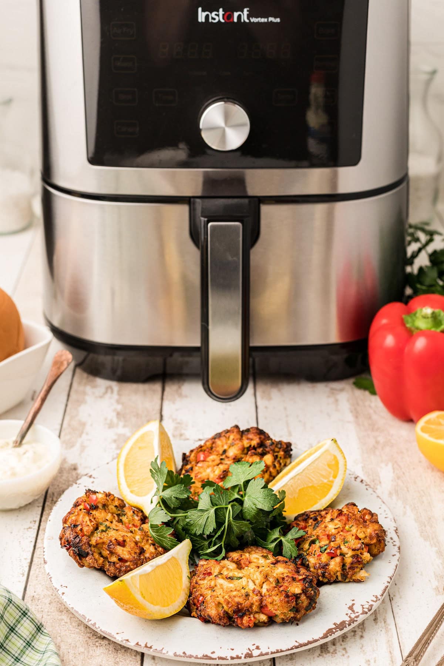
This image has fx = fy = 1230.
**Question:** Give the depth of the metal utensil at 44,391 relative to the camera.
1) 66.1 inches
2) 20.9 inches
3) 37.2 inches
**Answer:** 3

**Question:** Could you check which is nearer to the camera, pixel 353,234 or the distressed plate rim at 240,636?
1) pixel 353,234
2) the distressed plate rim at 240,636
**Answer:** 2

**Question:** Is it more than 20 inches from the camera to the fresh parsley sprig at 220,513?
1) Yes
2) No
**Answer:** 1

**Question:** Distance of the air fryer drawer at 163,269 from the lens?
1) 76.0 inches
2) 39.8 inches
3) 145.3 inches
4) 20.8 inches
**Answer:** 2

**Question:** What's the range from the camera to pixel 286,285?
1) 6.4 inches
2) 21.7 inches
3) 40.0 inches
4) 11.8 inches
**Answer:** 3

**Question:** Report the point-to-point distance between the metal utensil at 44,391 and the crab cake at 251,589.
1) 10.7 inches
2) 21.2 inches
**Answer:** 1

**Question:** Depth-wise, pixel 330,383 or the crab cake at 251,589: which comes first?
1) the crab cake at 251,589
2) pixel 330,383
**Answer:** 1

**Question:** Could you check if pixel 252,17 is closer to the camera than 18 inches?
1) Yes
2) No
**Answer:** 2

